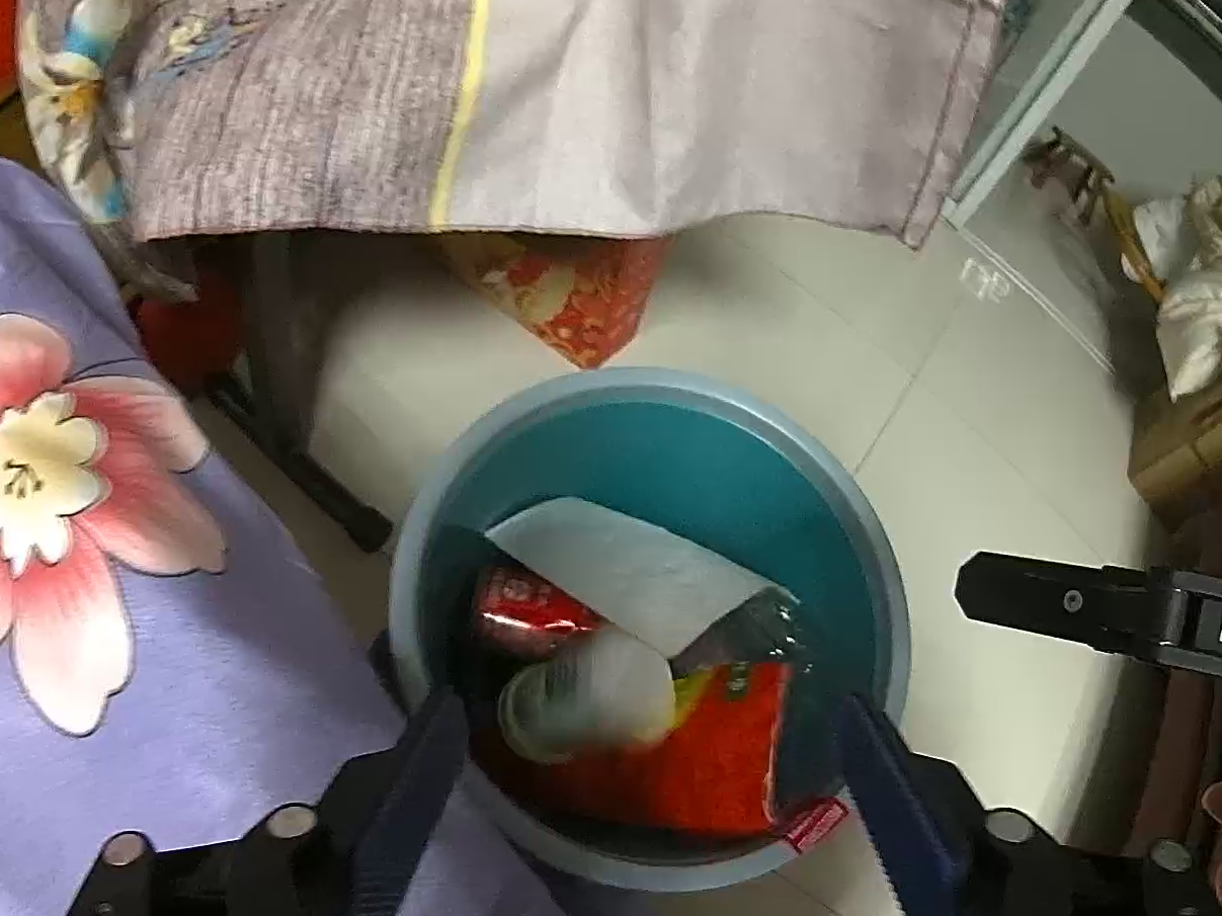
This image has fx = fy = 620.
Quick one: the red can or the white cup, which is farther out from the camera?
The red can
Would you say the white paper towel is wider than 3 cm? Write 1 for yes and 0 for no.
1
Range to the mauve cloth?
About 32.2 cm
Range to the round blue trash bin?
About 29.7 cm
